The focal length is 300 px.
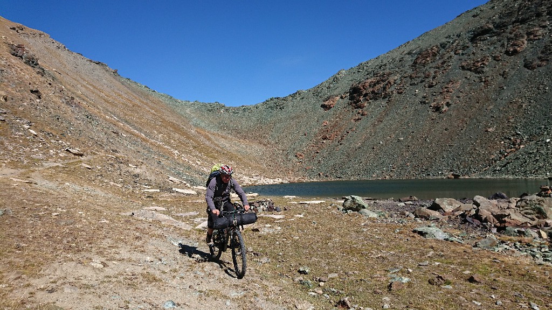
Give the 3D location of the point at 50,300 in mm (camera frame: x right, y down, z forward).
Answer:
(-4032, 2596, 5309)

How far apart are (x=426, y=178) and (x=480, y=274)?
5763 cm

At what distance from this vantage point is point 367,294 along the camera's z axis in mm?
8078

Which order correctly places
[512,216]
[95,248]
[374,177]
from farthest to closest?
[374,177] > [512,216] > [95,248]

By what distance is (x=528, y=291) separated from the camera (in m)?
8.22

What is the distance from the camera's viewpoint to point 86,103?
52.9m

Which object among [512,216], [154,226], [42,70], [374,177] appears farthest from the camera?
[374,177]

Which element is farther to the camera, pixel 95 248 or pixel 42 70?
pixel 42 70

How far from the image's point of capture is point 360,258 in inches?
440

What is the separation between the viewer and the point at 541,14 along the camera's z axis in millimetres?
76625

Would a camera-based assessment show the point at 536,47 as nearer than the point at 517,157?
No

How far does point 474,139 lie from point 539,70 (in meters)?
23.0

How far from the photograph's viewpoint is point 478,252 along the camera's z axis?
39.0 feet

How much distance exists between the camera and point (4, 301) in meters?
5.00

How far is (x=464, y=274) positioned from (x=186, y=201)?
19655 mm

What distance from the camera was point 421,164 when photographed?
217 ft

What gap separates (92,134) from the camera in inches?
1308

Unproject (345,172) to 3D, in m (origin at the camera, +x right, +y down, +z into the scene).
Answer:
(18.07, 4.53, 76.88)

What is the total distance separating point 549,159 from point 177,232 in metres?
59.4

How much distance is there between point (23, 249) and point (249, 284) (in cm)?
577

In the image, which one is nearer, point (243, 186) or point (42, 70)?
point (42, 70)

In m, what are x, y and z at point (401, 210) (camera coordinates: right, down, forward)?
(10.34, 4.56, 24.52)

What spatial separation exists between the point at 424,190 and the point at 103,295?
4304cm
